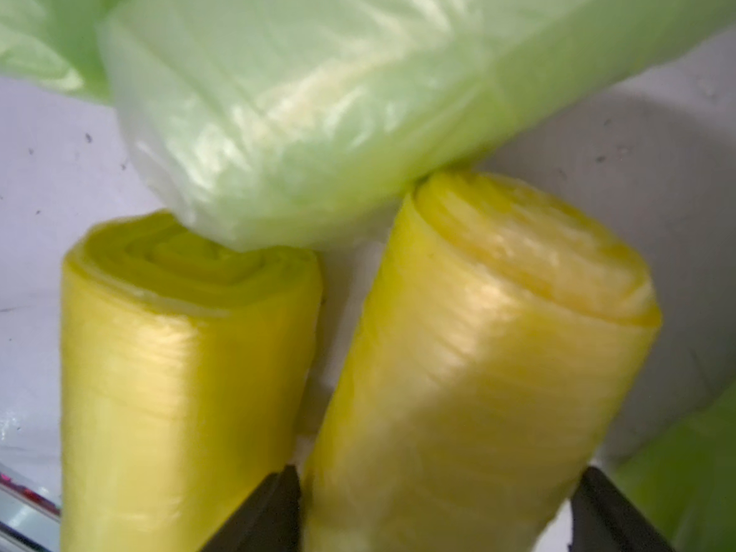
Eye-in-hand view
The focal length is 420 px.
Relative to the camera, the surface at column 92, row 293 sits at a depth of 3.4 in.
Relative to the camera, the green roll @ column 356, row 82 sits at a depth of 2.1 in.
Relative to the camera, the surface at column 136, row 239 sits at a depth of 3.7 in.
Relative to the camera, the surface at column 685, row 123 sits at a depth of 3.1 in.
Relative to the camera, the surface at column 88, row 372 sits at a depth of 3.7 in.
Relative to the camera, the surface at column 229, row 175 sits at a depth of 2.5 in.
